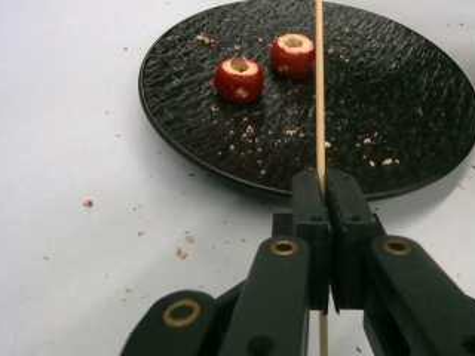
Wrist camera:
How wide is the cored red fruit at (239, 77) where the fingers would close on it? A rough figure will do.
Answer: About 30 mm.
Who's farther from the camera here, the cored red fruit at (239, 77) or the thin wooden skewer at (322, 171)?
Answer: The cored red fruit, I'd say.
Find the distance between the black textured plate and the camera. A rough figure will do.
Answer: I'd estimate 196 mm.
